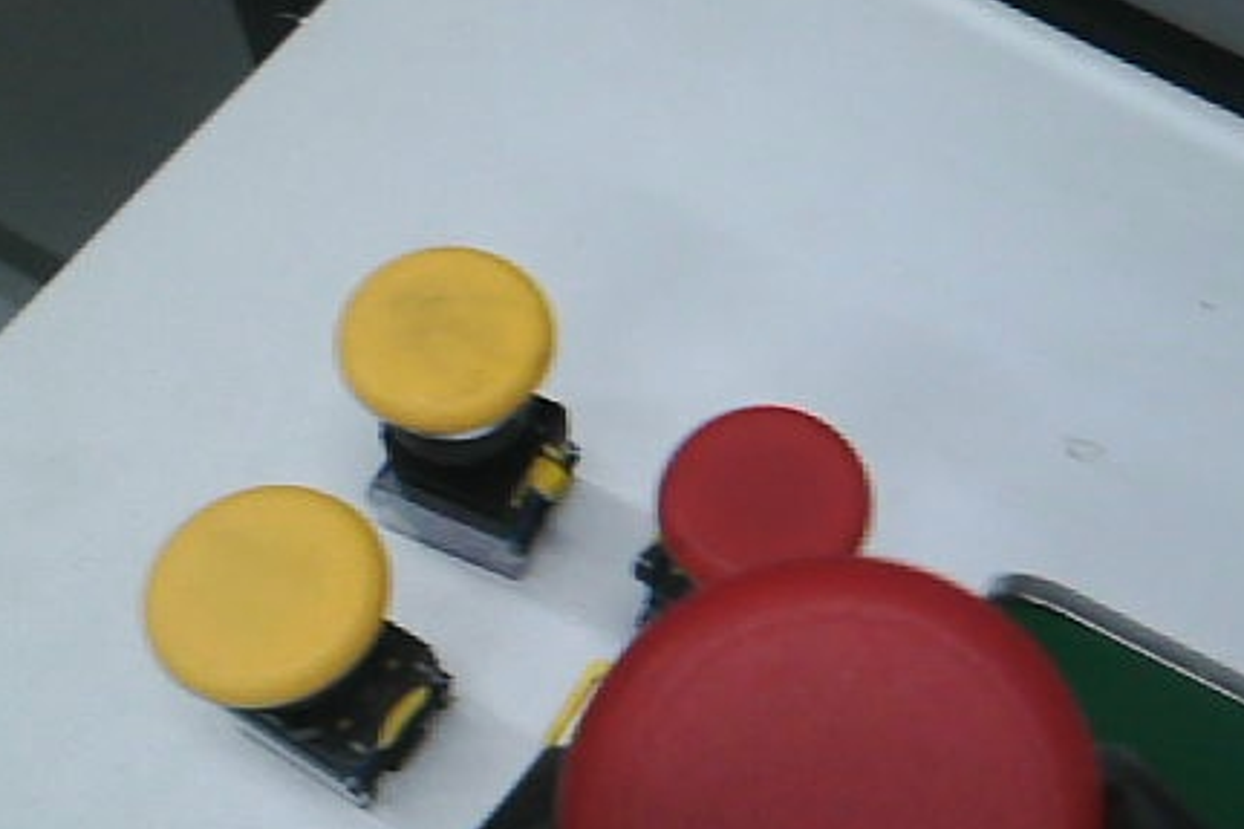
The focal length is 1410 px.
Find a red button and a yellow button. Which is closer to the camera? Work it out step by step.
Red button: pixel (832, 781), depth ≈ 10.1 cm
Yellow button: pixel (269, 590), depth ≈ 22.7 cm
Comparison: 10.1 < 22.7
Closer: red button
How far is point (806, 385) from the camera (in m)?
0.34
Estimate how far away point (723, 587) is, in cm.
11.1
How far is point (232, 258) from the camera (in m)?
0.34
